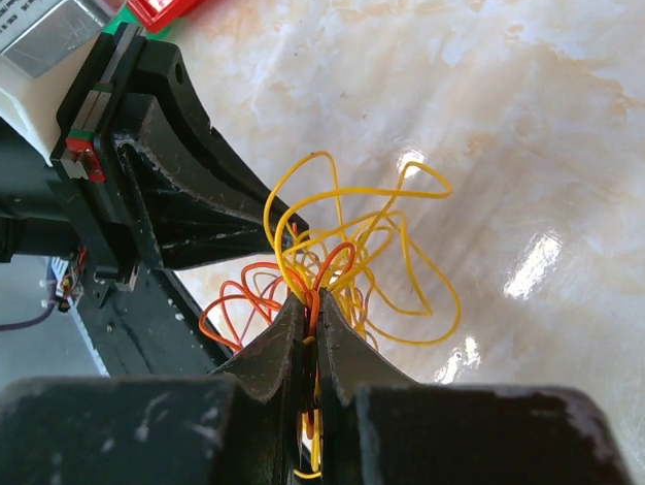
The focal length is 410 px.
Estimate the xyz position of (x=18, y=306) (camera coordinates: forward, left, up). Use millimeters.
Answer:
(544, 414, -88)

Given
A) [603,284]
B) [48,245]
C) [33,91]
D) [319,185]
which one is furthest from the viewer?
[48,245]

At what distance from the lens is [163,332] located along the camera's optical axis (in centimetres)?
35.0

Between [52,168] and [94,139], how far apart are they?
0.020m

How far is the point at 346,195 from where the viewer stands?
254 mm

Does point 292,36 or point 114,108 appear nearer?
point 114,108

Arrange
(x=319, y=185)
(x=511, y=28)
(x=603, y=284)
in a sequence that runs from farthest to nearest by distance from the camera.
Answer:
(x=319, y=185) > (x=511, y=28) > (x=603, y=284)

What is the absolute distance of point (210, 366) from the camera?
31.2cm

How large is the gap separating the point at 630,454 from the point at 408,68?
21.5 cm

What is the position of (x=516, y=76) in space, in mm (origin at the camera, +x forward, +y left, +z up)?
(200, -97, 83)

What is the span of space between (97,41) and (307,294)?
0.403 feet

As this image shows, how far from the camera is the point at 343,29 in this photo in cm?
26.5

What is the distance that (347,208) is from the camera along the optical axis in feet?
0.828

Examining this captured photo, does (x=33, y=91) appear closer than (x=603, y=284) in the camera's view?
Yes

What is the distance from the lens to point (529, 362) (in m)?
0.186

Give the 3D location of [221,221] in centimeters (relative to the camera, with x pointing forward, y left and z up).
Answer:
(19.8, 5.0, 1.0)

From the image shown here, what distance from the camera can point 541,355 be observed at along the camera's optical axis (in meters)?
0.184

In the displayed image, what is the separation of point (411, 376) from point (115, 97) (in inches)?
7.48

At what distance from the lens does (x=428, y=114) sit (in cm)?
22.6

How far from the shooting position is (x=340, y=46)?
266mm

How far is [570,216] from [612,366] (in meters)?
0.067

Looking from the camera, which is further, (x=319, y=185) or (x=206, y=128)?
(x=319, y=185)
